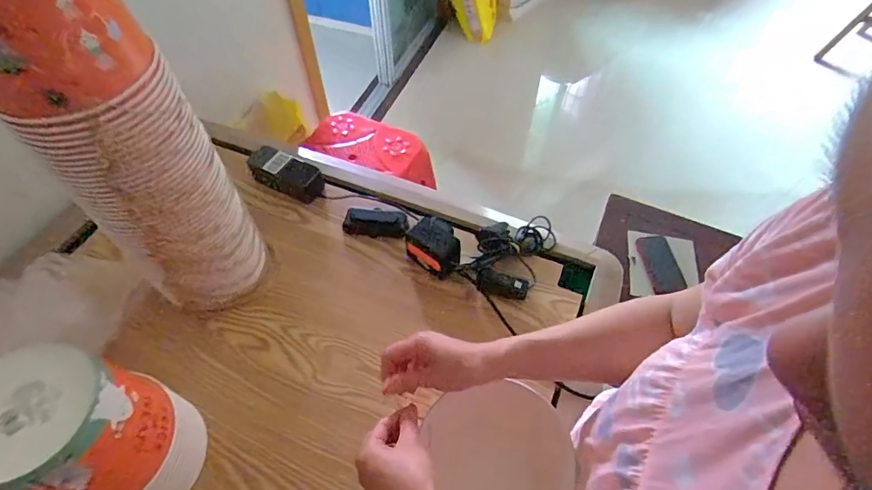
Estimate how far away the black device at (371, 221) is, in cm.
81.5
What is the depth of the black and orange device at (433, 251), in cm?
75.9
